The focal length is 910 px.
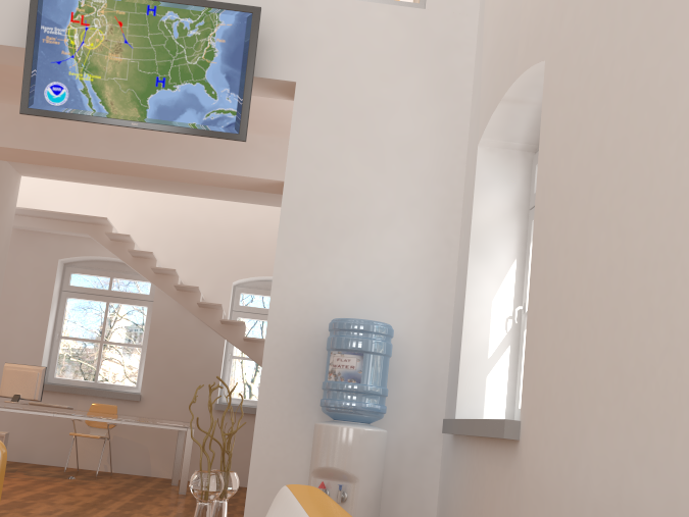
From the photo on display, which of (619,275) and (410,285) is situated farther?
(410,285)

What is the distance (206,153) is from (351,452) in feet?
13.1

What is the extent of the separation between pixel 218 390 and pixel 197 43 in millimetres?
6887

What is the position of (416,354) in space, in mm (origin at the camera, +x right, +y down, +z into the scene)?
(436, 579, 5479)

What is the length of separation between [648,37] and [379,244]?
9.25 ft

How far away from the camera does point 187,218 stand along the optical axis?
12.0 metres

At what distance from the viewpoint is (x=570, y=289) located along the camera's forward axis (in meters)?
3.41

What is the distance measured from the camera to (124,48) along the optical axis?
17.9 feet

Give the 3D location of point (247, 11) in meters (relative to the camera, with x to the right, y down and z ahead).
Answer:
(-0.59, -1.50, 5.48)

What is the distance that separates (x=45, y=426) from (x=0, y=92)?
5164 millimetres

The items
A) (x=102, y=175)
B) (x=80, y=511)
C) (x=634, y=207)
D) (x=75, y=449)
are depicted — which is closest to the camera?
(x=634, y=207)

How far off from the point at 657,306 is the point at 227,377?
32.1 ft

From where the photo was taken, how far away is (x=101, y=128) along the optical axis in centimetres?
805

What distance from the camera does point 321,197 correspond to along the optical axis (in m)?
5.60

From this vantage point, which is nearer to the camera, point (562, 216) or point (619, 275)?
point (619, 275)

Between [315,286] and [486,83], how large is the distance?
158cm

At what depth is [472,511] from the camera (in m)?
4.48

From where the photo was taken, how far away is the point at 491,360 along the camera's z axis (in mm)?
5206

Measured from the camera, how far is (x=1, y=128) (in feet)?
26.1

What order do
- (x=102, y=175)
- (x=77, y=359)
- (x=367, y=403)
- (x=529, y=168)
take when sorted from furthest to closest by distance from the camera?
(x=77, y=359) → (x=102, y=175) → (x=529, y=168) → (x=367, y=403)

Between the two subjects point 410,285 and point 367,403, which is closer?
point 367,403

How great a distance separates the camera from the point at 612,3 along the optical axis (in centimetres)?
332

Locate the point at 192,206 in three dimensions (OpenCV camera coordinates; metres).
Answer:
(-2.03, -0.69, 12.00)
